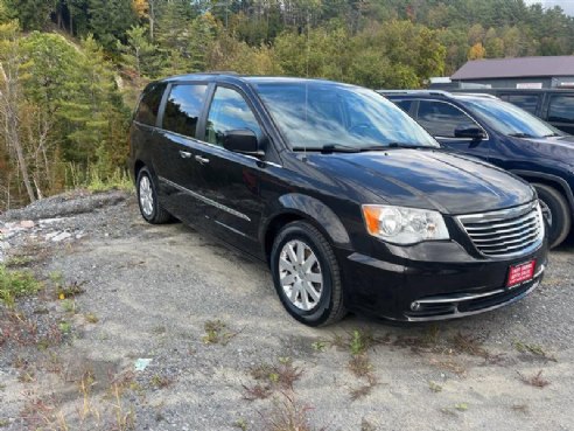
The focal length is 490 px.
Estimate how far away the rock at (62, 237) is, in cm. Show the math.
Edges: (51, 240), (71, 233)
Real size ≈ 25.1 cm
Size in the image = √((71 - 51)² + (240 - 233)²) = 21 px
Depth = focal length · real size / size in the image = 490 · 25.1 / 21 = 585.7 cm
